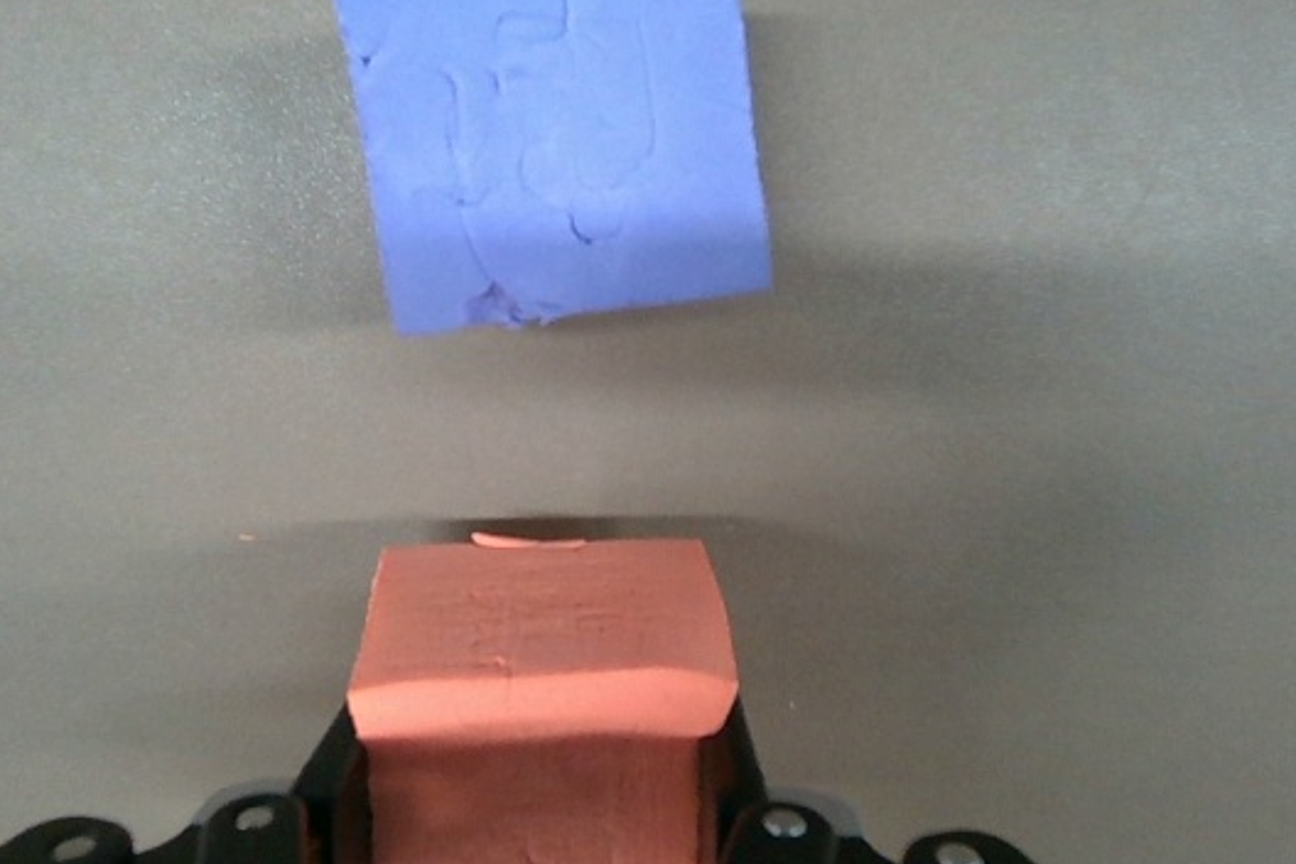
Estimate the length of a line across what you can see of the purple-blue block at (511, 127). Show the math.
True size ≈ 6.0 cm
Opposite edges: (367, 148), (750, 93)
Apparent size = √((750 - 367)² + (148 - 93)²) = 387 px
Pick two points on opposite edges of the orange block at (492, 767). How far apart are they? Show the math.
True size ≈ 4.7 cm
Opposite edges: (371, 767), (698, 767)
Apparent size = 698 - 371 = 327 px
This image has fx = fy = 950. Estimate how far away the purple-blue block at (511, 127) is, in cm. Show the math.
Distance = focal length × true size / apparent size = 950 × 6.0 / 387 = 14.7 cm
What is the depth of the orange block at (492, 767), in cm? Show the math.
Distance = focal length × true size / apparent size = 950 × 4.7 / 327 = 13.7 cm
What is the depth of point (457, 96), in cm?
14.6
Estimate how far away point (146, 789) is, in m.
0.227
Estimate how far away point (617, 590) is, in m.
0.162
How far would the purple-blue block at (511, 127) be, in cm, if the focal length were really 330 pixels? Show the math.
Distance = focal length × true size / apparent size = 330 × 6.0 / 387 = 5.1 cm
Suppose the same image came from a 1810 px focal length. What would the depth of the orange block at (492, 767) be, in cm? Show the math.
Distance = focal length × true size / apparent size = 1810 × 4.7 / 327 = 26.0 cm
